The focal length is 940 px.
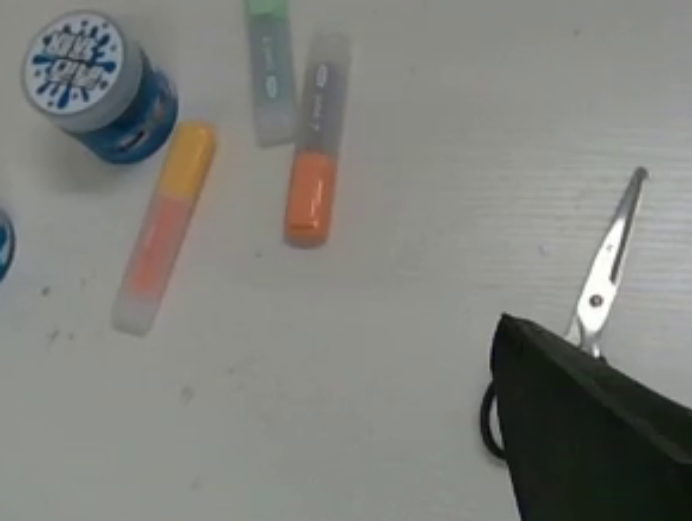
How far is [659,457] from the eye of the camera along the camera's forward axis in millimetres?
92

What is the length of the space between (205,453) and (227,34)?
0.789 ft

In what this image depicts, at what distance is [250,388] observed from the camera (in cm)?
48.7

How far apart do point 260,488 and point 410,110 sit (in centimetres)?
21.2

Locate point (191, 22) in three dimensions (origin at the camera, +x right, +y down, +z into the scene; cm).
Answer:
(-9.3, -14.3, 55.4)

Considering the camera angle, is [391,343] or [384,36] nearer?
[391,343]

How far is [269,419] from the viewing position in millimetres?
480

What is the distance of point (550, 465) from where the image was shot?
125mm

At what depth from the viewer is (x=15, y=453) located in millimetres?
505

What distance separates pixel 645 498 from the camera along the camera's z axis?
95 millimetres

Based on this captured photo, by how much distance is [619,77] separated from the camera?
489 mm

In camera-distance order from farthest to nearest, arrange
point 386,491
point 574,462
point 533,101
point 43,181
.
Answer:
point 43,181 > point 533,101 > point 386,491 > point 574,462

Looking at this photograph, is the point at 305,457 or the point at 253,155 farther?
the point at 253,155

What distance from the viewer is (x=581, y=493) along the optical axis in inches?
4.48

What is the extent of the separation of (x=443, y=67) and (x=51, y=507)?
0.316m

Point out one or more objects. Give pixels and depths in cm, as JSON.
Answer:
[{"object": "scissors", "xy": [605, 265], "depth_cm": 46.5}]

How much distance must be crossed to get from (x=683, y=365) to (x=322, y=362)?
0.557 feet

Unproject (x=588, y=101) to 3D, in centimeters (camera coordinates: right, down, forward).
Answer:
(12.2, -8.1, 48.9)
